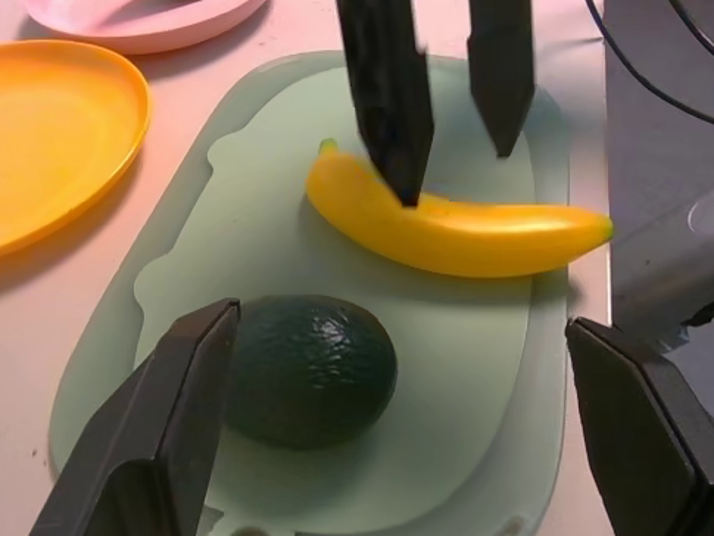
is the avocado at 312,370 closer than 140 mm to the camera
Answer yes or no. No.
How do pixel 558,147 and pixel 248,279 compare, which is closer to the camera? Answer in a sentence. Out of pixel 558,147 and pixel 248,279, closest to the camera is pixel 248,279.
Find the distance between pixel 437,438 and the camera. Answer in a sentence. The estimated depth of pixel 437,438 from the camera is 229 mm.
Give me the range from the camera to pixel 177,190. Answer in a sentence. Pixel 177,190 sits 333 mm from the camera.
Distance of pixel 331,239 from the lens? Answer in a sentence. From the viewpoint of this photo, pixel 331,239 is 301 mm away.
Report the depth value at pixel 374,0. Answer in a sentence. Pixel 374,0 sits 182 mm from the camera.
